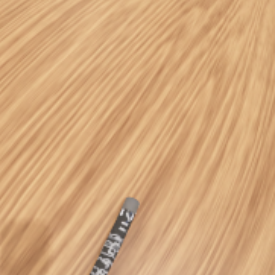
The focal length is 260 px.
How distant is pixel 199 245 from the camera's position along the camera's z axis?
192mm

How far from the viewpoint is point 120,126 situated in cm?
23.3

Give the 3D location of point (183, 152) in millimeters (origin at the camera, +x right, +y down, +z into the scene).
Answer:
(40, 13, 230)

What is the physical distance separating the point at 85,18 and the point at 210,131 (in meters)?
0.204

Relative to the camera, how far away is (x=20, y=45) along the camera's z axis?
0.274 metres

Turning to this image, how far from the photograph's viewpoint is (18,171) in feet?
0.651

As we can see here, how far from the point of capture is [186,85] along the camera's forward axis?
0.271 metres

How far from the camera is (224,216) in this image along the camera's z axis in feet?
0.680

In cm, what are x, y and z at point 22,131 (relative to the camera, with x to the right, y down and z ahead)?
(-10.2, -0.7, 21.7)

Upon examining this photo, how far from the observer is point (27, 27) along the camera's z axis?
0.291 metres

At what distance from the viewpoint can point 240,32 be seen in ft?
1.138

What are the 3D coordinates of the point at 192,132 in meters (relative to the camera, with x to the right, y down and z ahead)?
(0.051, -0.005, 0.242)

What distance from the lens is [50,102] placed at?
0.237 meters
